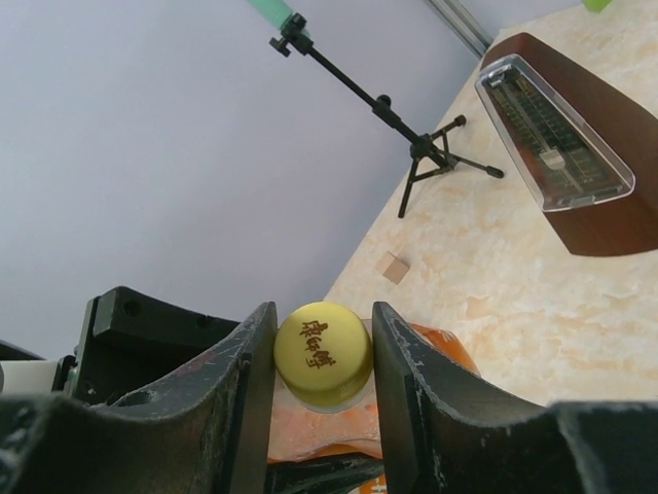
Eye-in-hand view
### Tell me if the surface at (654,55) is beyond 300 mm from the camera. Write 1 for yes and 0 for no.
1

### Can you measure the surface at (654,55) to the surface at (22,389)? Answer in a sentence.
The distance is about 613 mm.

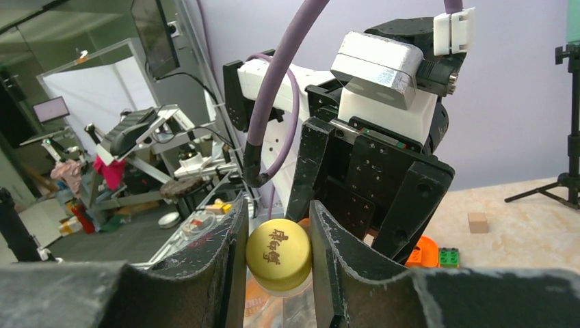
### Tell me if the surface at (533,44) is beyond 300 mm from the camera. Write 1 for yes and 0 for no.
1

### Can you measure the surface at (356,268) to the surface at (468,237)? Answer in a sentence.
The distance is about 637 mm.

